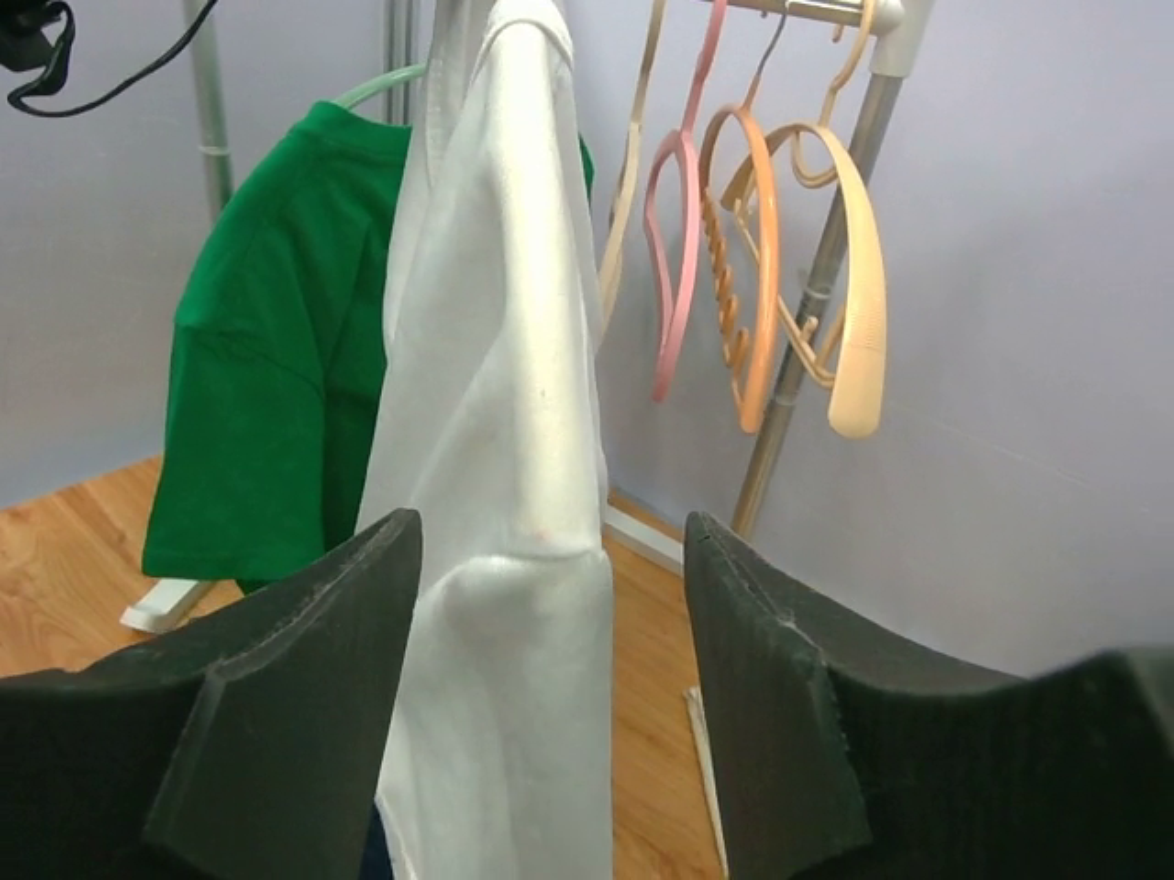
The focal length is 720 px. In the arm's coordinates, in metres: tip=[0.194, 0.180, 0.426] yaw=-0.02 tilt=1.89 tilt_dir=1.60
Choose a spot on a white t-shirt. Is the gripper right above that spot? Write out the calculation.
White t-shirt: pixel (496, 780)
Going straight down, the gripper lands at: (550, 529)
Error right in the image ≈ -0.003 m
Error up in the image ≈ -0.026 m
Image right, in the arm's axes = (cos(yaw), sin(yaw)) = (cos(-0.02), sin(-0.02)) = (1.000, -0.020)
Image up, in the arm's axes = (-sin(yaw), cos(yaw)) = (0.020, 1.000)
Move = error right × image right + error up × image up = -0.003 × (1.000, -0.020) + (-0.026) × (0.020, 1.000) = (-0.004, -0.026) m
Goal = tip + move = (0.194, 0.180) + (-0.004, -0.026) = (0.190, 0.154) m
Distance to move = √((-0.004)² + (-0.026)²) = 0.026 m
Lined up (within 0.02 m)? 0.026 ≥ 0.02, so no
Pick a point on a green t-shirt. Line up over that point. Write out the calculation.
Green t-shirt: pixel (279, 362)
Going straight down, the gripper lands at: (550, 529)
Error right in the image ≈ -0.162 m
Error up in the image ≈ 0.286 m
Image right, in the arm's axes = (cos(yaw), sin(yaw)) = (cos(-0.02), sin(-0.02)) = (1.000, -0.020)
Image up, in the arm's axes = (-sin(yaw), cos(yaw)) = (0.020, 1.000)
Move = error right × image right + error up × image up = -0.162 × (1.000, -0.020) + 0.286 × (0.020, 1.000) = (-0.156, 0.289) m
Goal = tip + move = (0.194, 0.180) + (-0.156, 0.289) = (0.038, 0.469) m
Distance to move = √((-0.156)² + 0.289²) = 0.328 m
Lined up before the move (within 0.02 m)? 0.328 ≥ 0.02, so no
